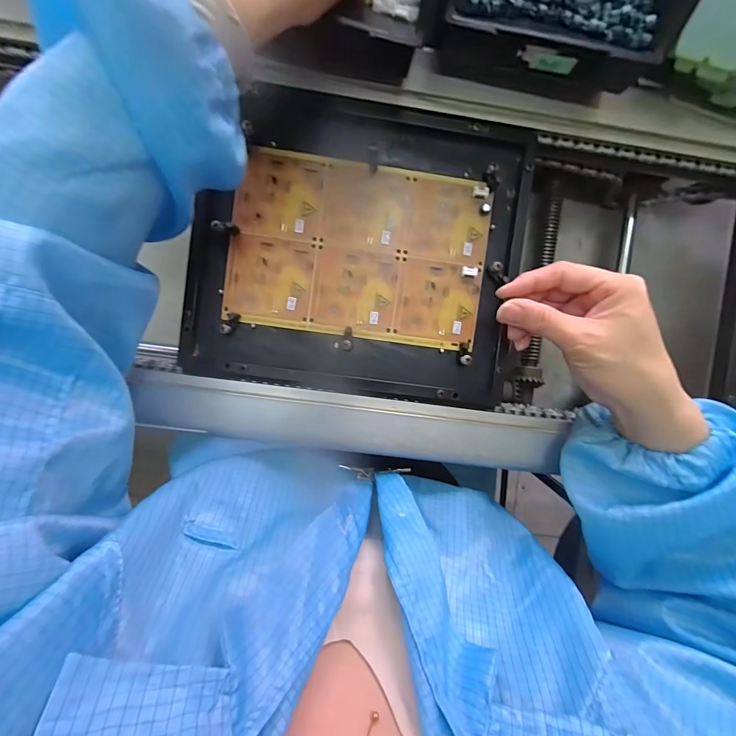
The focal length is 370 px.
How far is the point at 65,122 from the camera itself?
166 millimetres

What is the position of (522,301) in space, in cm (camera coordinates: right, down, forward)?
(10.6, -4.6, 25.3)

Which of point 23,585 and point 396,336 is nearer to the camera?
point 23,585

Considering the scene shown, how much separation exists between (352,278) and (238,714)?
0.272 meters

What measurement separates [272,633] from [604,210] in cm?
50.8

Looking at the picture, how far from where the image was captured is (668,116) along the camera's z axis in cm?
30.9

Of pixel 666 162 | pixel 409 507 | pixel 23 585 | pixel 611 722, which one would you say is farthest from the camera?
pixel 666 162

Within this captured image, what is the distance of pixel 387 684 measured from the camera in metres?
0.207

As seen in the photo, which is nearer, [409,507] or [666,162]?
[409,507]

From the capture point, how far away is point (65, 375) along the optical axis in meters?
0.191

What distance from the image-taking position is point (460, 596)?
260mm

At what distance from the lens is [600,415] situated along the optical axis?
305 mm

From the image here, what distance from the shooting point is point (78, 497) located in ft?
0.644

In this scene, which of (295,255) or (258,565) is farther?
(295,255)

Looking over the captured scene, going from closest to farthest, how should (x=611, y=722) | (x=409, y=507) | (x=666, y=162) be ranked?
(x=611, y=722) → (x=409, y=507) → (x=666, y=162)

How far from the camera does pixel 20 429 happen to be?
0.166m

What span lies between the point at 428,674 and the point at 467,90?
1.358 feet

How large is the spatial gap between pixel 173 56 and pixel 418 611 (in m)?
0.313

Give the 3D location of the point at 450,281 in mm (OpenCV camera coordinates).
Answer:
(70, -74, 315)

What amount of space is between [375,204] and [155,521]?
0.274m

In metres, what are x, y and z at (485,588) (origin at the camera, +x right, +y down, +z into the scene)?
(0.086, 0.162, 0.270)

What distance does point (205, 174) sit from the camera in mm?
210
